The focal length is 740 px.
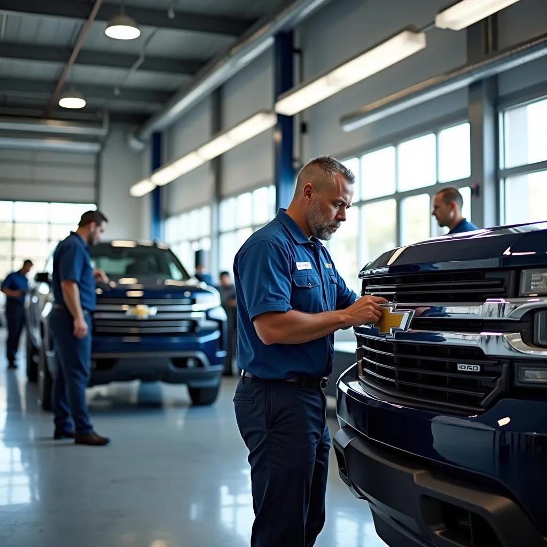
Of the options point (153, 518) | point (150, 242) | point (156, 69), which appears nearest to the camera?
point (153, 518)

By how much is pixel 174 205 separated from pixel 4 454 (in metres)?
15.6

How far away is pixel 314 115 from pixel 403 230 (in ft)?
10.2

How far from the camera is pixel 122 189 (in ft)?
74.6

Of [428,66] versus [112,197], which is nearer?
[428,66]

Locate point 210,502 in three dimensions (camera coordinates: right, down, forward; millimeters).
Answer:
(-344, 1253, 4078)

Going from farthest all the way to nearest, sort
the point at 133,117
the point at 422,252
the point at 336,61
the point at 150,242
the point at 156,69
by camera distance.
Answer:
the point at 133,117, the point at 156,69, the point at 336,61, the point at 150,242, the point at 422,252

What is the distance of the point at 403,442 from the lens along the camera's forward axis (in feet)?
6.86

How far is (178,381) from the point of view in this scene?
22.5 ft

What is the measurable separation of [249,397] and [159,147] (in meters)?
19.0

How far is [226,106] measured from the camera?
54.0ft

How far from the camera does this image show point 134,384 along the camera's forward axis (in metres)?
9.28

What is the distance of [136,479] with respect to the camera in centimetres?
460

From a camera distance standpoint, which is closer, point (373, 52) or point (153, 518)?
point (153, 518)

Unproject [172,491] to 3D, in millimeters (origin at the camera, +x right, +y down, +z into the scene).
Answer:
(-587, 1264, 4316)

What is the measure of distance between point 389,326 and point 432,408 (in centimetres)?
36

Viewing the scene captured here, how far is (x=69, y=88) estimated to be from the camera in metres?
18.5

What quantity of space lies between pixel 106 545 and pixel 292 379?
1530 millimetres

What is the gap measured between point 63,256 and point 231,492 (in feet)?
7.57

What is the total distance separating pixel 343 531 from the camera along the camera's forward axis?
3553 millimetres

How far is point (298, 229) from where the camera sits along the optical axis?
8.44 feet

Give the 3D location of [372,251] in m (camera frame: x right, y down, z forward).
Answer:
(1.52, -0.34, 11.47)
